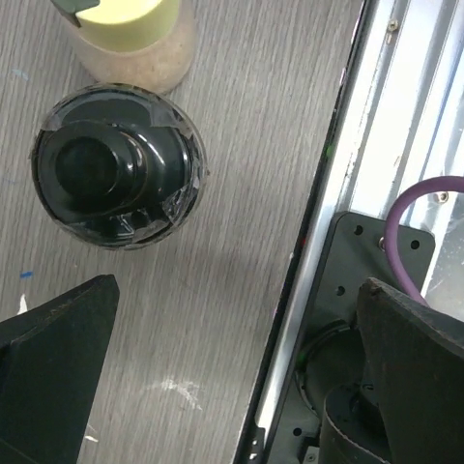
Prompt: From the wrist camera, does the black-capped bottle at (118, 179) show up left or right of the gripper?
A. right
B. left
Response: B

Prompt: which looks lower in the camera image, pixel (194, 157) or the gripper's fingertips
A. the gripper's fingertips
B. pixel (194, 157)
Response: A

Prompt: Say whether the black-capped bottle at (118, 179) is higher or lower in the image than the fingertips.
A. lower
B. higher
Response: B

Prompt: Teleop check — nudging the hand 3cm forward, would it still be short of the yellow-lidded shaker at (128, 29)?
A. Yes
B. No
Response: A

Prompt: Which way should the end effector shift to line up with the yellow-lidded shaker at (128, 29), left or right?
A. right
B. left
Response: B

